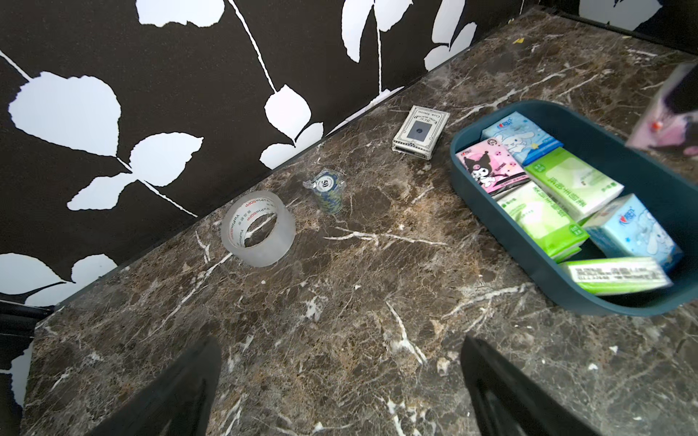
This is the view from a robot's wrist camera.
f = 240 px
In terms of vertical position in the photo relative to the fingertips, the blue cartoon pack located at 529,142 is further up.
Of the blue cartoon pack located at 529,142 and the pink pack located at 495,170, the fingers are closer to the pink pack.
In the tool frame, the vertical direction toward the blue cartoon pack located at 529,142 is up.
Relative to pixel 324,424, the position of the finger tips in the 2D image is higher.
